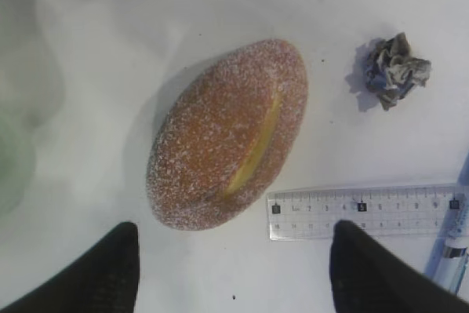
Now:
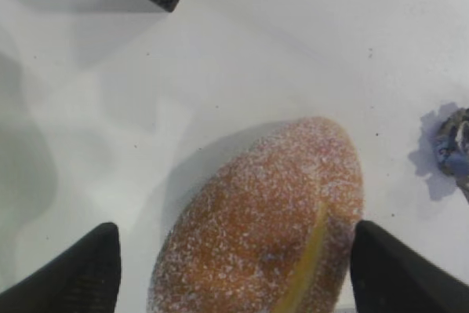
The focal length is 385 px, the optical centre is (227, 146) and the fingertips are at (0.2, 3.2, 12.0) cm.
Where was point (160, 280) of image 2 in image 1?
[160, 146]
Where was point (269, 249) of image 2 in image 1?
[239, 120]
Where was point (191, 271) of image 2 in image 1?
[184, 135]
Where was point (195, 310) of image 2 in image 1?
[186, 163]
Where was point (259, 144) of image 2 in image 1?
[235, 52]
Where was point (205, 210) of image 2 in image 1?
[194, 95]
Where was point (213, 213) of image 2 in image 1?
[200, 96]
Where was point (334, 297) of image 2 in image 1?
[282, 156]
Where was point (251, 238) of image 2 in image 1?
[227, 112]
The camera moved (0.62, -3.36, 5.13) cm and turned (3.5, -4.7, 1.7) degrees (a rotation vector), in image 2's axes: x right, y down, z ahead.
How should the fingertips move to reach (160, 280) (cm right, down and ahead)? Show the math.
Same point in image 1: (160, 146)
Lens distortion: small
Corrected for the turn = (160, 146) rotated by (-3.5, 4.7, -1.7) degrees = (192, 171)
Disparity in y = 171 − 280 = -109 px
Pixels from centre = 171 − 146 = 25 px
Depth = (focal length × move down − pixels from centre × move ahead) ÷ disparity = (385 × (-3.36) − 25 × 5.13) ÷ (-109) = (-1293.6 − 128.25) ÷ (-109) = -1421.85 ÷ (-109) = 13.0 cm
Right of the camera = (x − centre x) × depth ÷ focal length = (160 − 227) × 13.0 ÷ 385 = -2.3 cm
Down from the camera = (y − centre y) × depth ÷ focal length = (280 − 146) × 13.0 ÷ 385 = 4.5 cm
From the fingertips = (right, down, depth) − fingertips = (-2.3, 4.5, 13.0) − (0.2, 3.2, 12.0) = (-2.5, 1.3, 1.0) cm
Between the fingers? maybe
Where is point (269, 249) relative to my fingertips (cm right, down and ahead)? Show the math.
Same point in image 1: (239, 120)
Lens distortion: small
Corrected for the turn = (239, 120) rotated by (-3.5, 4.7, -1.7) degrees = (270, 143)
Disparity in y = 143 − 249 = -106 px
Pixels from centre = 143 − 146 = -3 px
Depth = (focal length × move down − pixels from centre × move ahead) ÷ disparity = (385 × (-3.36) − (-3) × 5.13) ÷ (-106) = (-1293.6 − (-15.39)) ÷ (-106) = -1278.21 ÷ (-106) = 12.1 cm
Right of the camera = (x − centre x) × depth ÷ focal length = (269 − 227) × 12.1 ÷ 385 = 1.3 cm
Down from the camera = (y − centre y) × depth ÷ focal length = (249 − 146) × 12.1 ÷ 385 = 3.2 cm
From the fingertips = (right, down, depth) − fingertips = (1.3, 3.2, 12.1) − (0.2, 3.2, 12.0) = (1.1, 0.0, 0.1) cm
Between the fingers? yes
